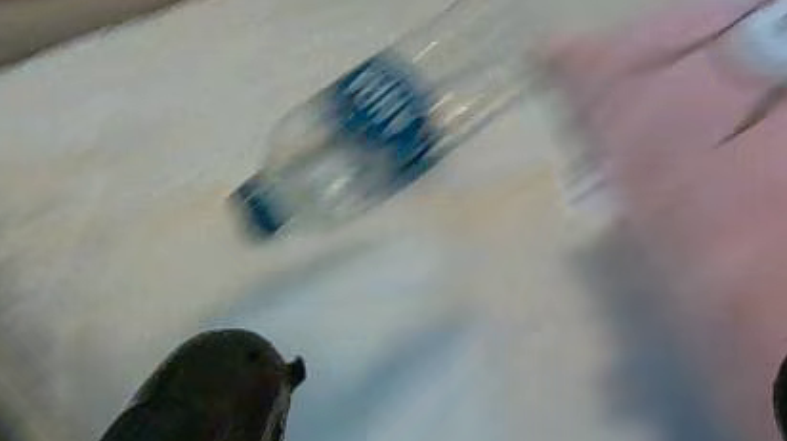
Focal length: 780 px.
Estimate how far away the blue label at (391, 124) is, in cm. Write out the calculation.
True size ≈ 5.9 cm
Edges: (354, 71), (419, 162)
Apparent size = √((419 - 354)² + (162 - 71)²) = 112 px
Depth = focal length · true size / apparent size = 780 · 5.9 / 112 = 41.1 cm
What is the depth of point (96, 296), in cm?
41.9
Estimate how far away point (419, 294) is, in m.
0.36
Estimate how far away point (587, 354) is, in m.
0.32
